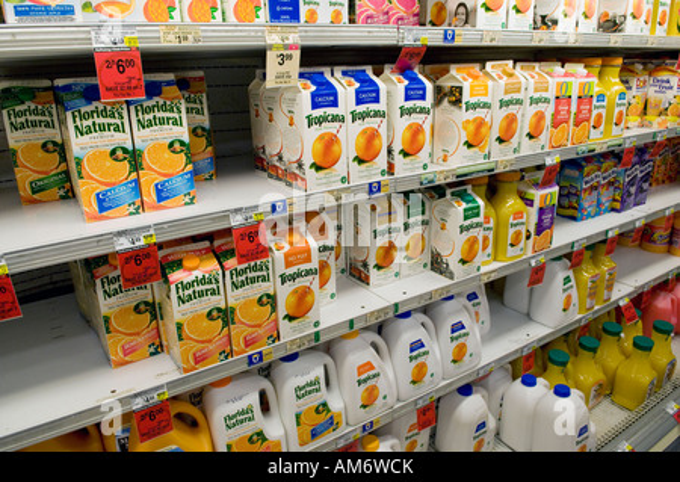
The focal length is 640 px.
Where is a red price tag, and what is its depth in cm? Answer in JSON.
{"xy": [153, 420], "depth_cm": 121.1}
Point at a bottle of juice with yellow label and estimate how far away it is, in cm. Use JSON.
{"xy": [487, 219], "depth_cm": 159.4}
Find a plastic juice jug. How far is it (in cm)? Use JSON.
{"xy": [307, 398], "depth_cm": 139.4}
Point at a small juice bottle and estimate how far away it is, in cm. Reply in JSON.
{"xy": [510, 218], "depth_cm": 163.5}
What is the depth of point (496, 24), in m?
1.465
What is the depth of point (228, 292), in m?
1.236
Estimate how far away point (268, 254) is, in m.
1.259
